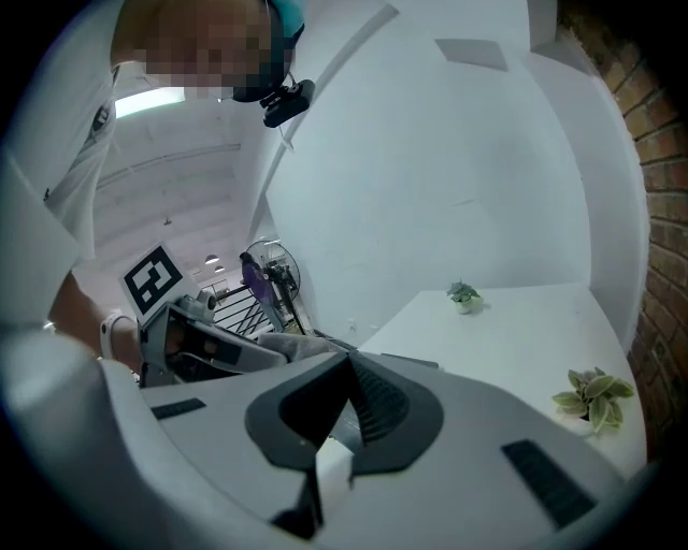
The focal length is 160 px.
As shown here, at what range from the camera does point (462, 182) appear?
0.483 metres

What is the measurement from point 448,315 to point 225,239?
6364 millimetres

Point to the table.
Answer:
(515,343)

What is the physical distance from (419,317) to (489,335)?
0.219 m

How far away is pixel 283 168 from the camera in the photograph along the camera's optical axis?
1427mm

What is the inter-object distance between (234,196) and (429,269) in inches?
186.99

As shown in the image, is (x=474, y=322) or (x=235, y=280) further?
(x=235, y=280)

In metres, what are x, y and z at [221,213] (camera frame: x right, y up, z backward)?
(-3.702, 1.769, -4.025)

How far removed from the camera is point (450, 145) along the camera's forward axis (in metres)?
0.458

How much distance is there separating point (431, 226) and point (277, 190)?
1725 millimetres

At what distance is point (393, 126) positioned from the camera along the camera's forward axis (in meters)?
0.579

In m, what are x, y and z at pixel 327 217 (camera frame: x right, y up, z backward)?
(-0.139, 0.407, -1.167)

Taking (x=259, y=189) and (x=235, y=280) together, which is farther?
(x=235, y=280)

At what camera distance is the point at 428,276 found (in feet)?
2.375

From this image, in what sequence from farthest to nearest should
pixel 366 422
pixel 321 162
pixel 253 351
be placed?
pixel 321 162, pixel 253 351, pixel 366 422

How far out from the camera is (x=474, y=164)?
1.402 feet

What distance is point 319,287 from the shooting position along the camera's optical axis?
1.648 metres

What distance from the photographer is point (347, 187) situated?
0.921m
